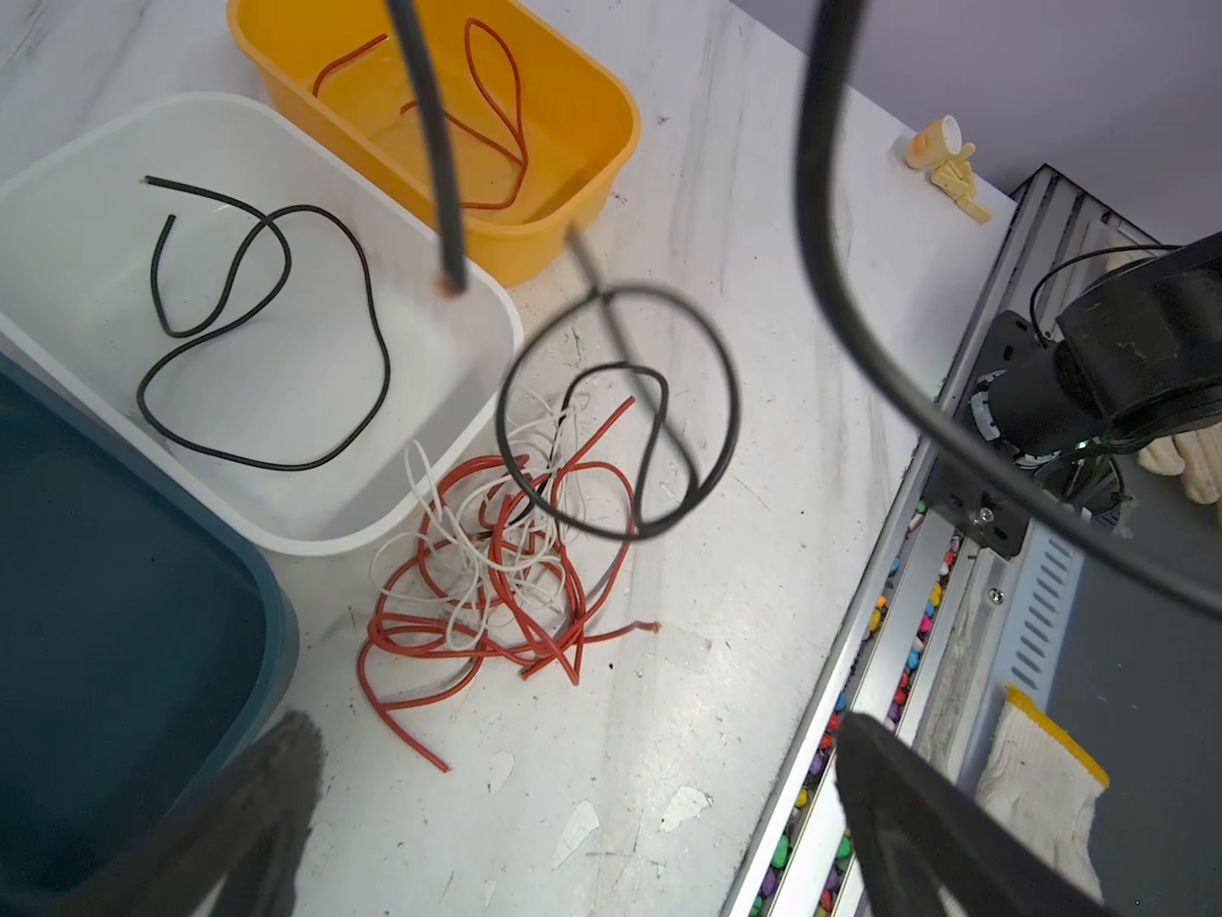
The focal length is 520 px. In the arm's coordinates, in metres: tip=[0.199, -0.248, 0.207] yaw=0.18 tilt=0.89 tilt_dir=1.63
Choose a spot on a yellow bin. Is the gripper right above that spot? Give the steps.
Yellow bin: pixel (543, 147)
Where the gripper would land: (521, 716)
Offset right in the picture ≈ -0.001 m
Offset up in the picture ≈ 0.371 m
Picture right, in the arm's axes = (cos(yaw), sin(yaw)) = (cos(0.18), sin(0.18)) = (0.984, 0.179)
Picture up, in the arm's axes = (-sin(yaw), cos(yaw)) = (-0.179, 0.984)
Move = offset right × picture right + offset up × picture up = -0.001 × (0.984, 0.179) + 0.371 × (-0.179, 0.984) = (-0.067, 0.365) m
New position = tip + move = (0.199, -0.248) + (-0.067, 0.365) = (0.132, 0.117) m
Length of the move = √((-0.067)² + 0.365²) = 0.371 m
Lined up (within 0.02 m)? 0.371 ≥ 0.02, so no
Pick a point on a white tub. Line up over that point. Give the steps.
White tub: pixel (268, 393)
Where the gripper would land: (521, 716)
Offset right in the picture ≈ -0.151 m
Offset up in the picture ≈ 0.158 m
Picture right, in the arm's axes = (cos(yaw), sin(yaw)) = (cos(0.18), sin(0.18)) = (0.984, 0.179)
Picture up, in the arm's axes = (-sin(yaw), cos(yaw)) = (-0.179, 0.984)
Move = offset right × picture right + offset up × picture up = -0.151 × (0.984, 0.179) + 0.158 × (-0.179, 0.984) = (-0.177, 0.128) m
New position = tip + move = (0.199, -0.248) + (-0.177, 0.128) = (0.022, -0.120) m
Length of the move = √((-0.177)² + 0.128²) = 0.218 m
Lined up before the move (within 0.02 m)? 0.218 ≥ 0.02, so no
